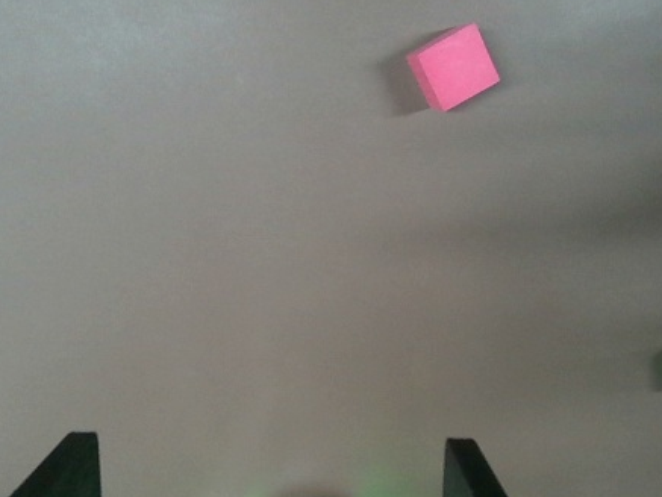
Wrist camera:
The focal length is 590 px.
(1) What's the depth to the surface at x=320, y=247? Reply in plain English.
Solution: I'd say 655 millimetres.
(2) Can you tell if the surface at x=440, y=406 is closer to the camera than the surface at x=223, y=87?
Solution: No
(3) Please compare the surface at x=640, y=471 and the surface at x=320, y=121 and say which is nearer to the camera. Reply in plain English.
Solution: The surface at x=320, y=121 is nearer.
(4) Please tell me the depth of the surface at x=276, y=221 as seen from the camera. Reply in plain English.
Solution: Depth: 644 millimetres.
(5) Can you tell how far the surface at x=529, y=9 is from the camera? Reply in plain English.
Solution: Estimated at 589 millimetres.
